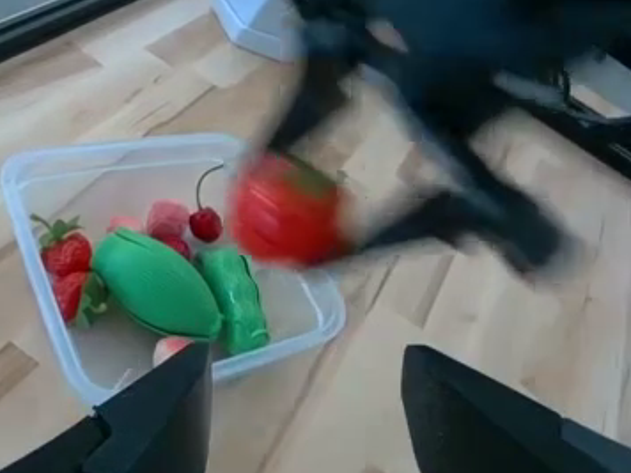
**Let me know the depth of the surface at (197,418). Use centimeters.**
8.7 centimeters.

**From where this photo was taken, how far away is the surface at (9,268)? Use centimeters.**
35.6 centimeters.

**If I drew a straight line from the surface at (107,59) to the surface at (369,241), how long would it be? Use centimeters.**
37.1 centimeters.

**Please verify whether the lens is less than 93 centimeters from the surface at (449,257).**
Yes.

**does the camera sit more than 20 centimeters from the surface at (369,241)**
Yes.

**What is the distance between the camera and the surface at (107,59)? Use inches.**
20.4 inches.

